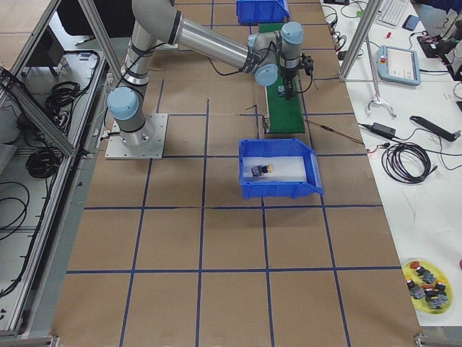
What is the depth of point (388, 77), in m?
1.48
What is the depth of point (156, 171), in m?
1.15
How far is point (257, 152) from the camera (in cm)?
110.9
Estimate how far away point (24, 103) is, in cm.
152.3
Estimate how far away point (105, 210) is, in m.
1.06
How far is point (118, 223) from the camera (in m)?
1.03
